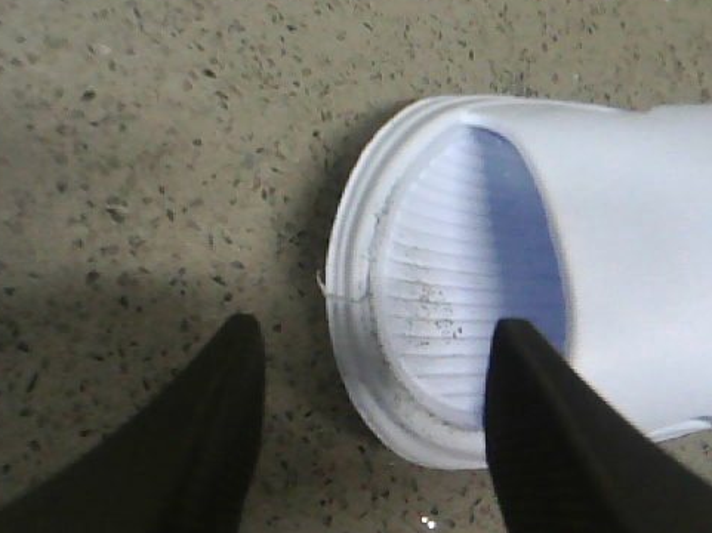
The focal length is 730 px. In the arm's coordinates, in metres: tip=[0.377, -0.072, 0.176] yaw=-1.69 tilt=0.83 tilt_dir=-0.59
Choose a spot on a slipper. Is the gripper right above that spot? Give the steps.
Slipper: pixel (669, 242)
Where the gripper would land: (252, 387)
Error right in the picture ≈ 0.083 m
Error up in the picture ≈ 0.035 m
Picture right, in the arm's axes = (cos(yaw), sin(yaw)) = (cos(-1.69), sin(-1.69)) = (-0.119, -0.993)
Picture up, in the arm's axes = (-sin(yaw), cos(yaw)) = (0.993, -0.119)
Move = error right × picture right + error up × picture up = 0.083 × (-0.119, -0.993) + 0.035 × (0.993, -0.119) = (0.025, -0.087) m
New position = tip + move = (0.377, -0.072) + (0.025, -0.087) = (0.402, -0.159) m
Length of the move = √(0.025² + (-0.087)²) = 0.091 m
Lined up (within 0.02 m)? 0.091 ≥ 0.02, so no
